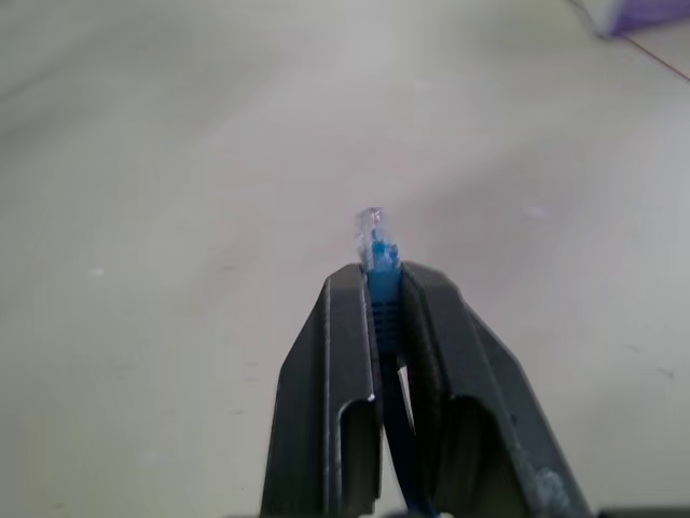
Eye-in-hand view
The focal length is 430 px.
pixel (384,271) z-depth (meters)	0.089
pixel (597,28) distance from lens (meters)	0.230
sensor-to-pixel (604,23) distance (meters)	0.228
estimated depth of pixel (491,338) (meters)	0.069
